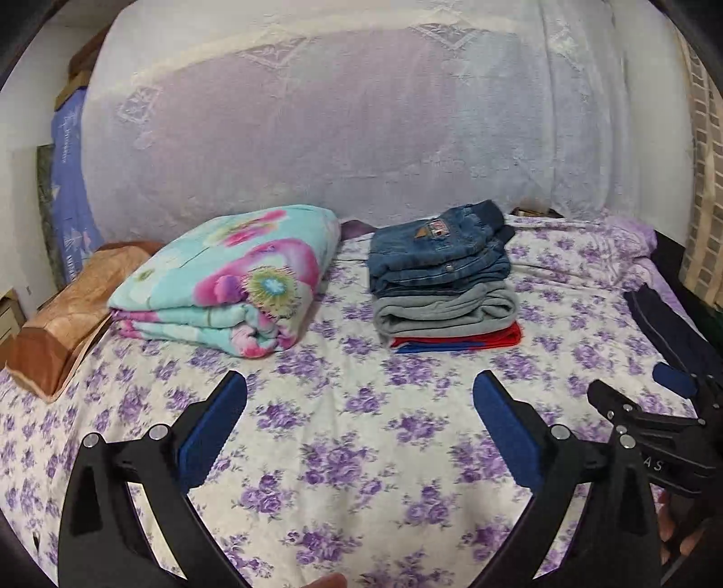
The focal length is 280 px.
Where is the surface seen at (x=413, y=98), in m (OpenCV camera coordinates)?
(0.130, -0.471, 0.529)

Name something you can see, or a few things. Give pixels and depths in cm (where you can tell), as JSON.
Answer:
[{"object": "pale lace curtain", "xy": [362, 127]}, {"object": "plump folded blanket", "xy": [235, 285], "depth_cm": 36.9}, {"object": "shiny tan pillow", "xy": [68, 326]}, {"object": "bed sheet", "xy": [344, 434], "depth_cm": 28.3}]

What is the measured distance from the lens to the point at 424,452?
0.257 m

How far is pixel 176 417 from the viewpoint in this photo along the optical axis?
0.281 m

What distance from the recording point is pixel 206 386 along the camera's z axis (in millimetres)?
333

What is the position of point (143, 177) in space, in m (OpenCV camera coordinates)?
(-0.647, -0.362, 0.595)

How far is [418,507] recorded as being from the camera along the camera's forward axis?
0.204m

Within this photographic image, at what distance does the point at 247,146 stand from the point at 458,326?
641 millimetres

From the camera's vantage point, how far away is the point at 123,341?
405 millimetres

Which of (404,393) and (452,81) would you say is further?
(452,81)

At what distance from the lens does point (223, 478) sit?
218 millimetres

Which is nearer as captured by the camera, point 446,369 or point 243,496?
point 243,496

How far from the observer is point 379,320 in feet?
1.261

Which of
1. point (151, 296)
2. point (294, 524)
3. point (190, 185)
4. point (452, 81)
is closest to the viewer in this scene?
point (294, 524)

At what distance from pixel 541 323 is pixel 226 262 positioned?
56.2cm

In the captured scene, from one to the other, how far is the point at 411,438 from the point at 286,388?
0.165m

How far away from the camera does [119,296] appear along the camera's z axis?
0.416 metres

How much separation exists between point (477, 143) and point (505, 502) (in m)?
0.686
